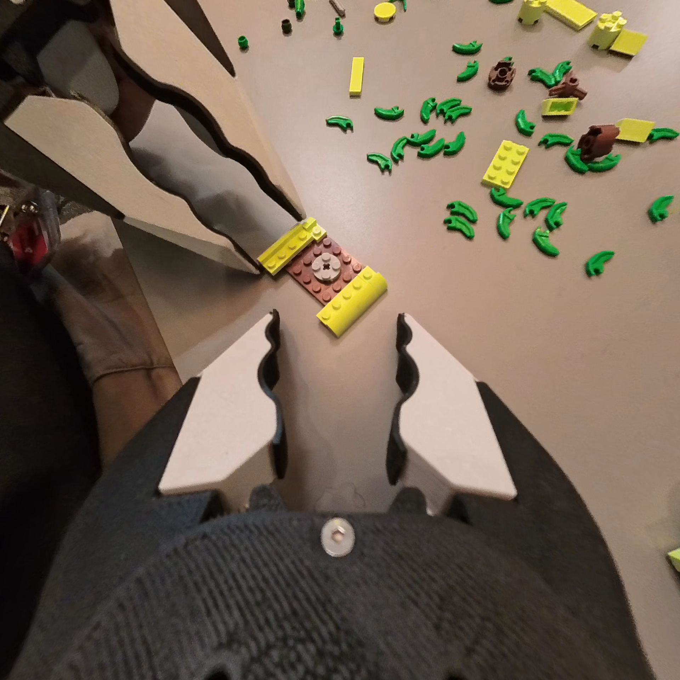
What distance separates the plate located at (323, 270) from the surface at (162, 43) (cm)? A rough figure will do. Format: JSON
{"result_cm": 11}
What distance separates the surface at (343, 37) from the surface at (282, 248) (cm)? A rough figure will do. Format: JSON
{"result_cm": 18}
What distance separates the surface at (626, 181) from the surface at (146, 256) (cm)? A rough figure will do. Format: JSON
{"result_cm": 29}
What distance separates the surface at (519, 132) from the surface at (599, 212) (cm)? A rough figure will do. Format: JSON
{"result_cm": 7}
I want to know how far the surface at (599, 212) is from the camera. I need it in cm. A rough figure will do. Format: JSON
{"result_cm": 16}
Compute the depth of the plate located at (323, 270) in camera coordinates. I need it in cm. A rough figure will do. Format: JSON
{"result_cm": 16}
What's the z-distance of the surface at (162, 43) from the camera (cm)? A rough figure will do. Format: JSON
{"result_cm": 11}
